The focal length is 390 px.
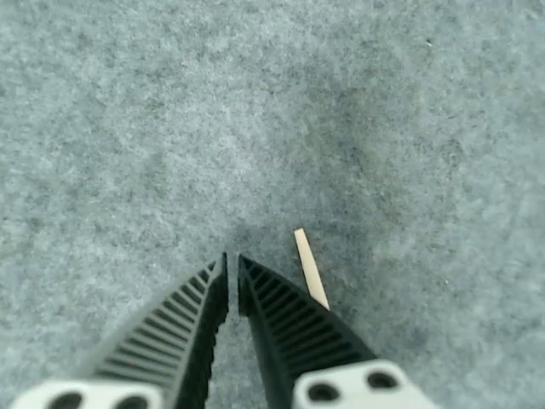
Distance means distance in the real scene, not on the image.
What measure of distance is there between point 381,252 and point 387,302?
0.023m

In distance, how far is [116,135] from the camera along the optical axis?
175 mm

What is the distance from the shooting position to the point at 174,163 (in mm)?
175

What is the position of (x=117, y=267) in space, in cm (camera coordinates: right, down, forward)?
(-6.4, 3.0, 17.2)

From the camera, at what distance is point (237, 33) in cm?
17.9

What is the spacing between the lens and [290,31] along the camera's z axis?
0.178 metres

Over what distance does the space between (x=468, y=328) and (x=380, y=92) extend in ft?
0.378

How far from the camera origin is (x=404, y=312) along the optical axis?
176 mm

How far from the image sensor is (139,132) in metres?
0.176

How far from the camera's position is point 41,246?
172 mm

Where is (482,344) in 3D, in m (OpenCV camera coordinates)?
(0.099, 0.066, 0.176)

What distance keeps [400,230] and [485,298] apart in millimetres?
49

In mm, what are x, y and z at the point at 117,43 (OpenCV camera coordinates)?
(-66, -71, 177)

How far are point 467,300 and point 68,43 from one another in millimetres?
216

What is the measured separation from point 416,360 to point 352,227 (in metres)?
0.066

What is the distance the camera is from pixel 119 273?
6.75 inches

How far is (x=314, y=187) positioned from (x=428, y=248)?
59 mm

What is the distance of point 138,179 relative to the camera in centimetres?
17.4
